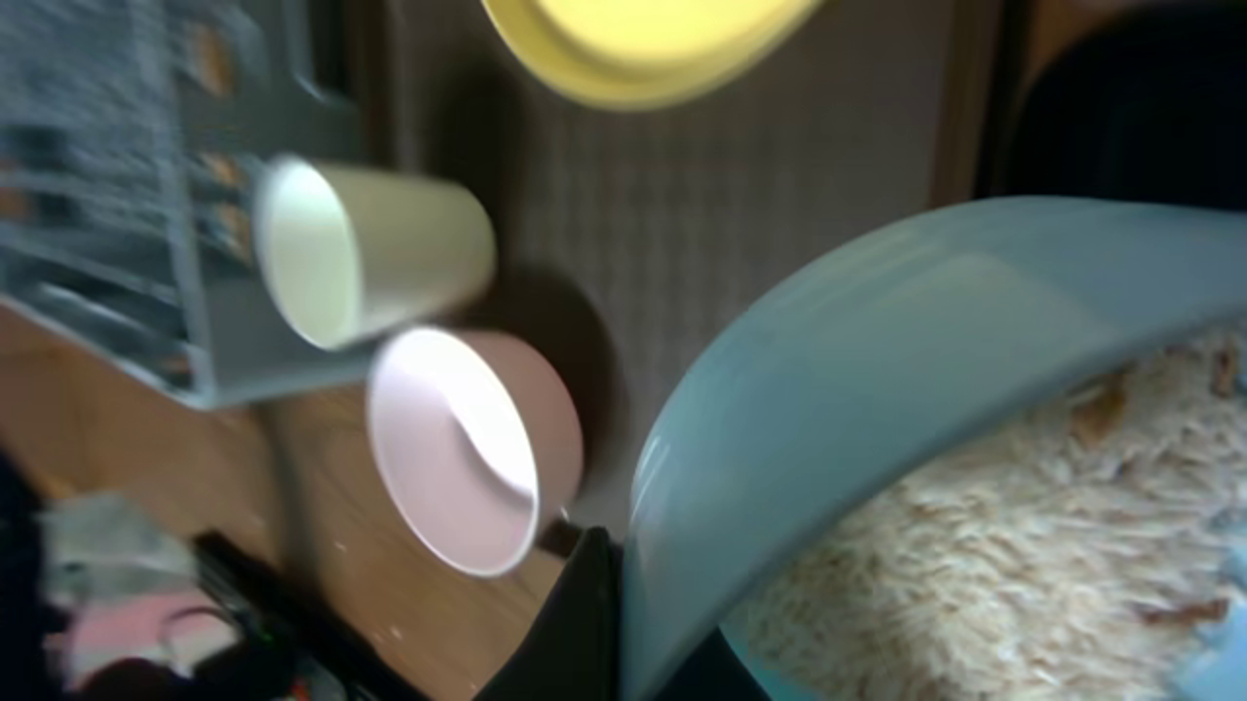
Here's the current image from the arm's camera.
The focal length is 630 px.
1. What is the longest dimension of the white cup at [375, 240]?
Options: 4.3 inches | 7.9 inches
4.3 inches
2. What does the white cup at [375, 240] measure across?
Options: 1.7 inches | 2.9 inches
2.9 inches
3. From this vantage point, how far off is the light blue bowl at [1002, 295]?
Options: 0.8 inches | 2.7 inches | 1.5 inches | 0.5 inches
2.7 inches
